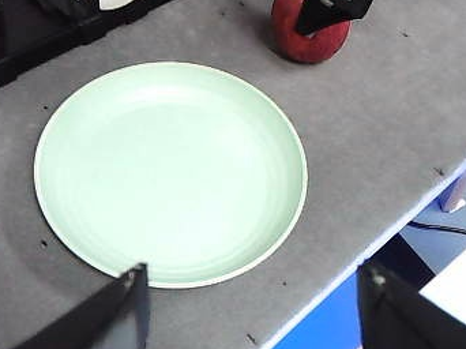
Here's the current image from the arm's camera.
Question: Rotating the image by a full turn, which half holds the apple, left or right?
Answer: right

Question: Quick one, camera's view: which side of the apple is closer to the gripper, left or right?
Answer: left

